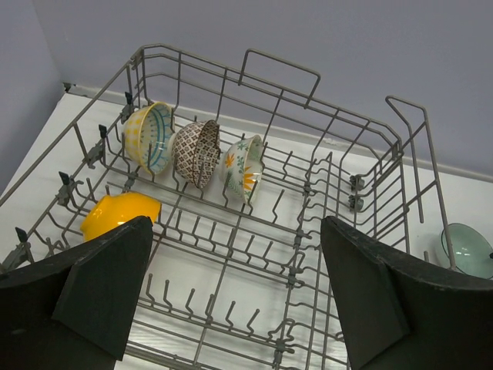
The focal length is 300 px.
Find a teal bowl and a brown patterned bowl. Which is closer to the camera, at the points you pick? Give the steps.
Teal bowl: at (473, 250), depth ~ 59.0 cm
Brown patterned bowl: at (196, 150), depth ~ 46.2 cm
Compare the depths: 46.2 < 59.0
Closer: brown patterned bowl
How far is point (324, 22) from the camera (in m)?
0.490
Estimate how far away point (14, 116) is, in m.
0.517
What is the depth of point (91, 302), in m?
0.092
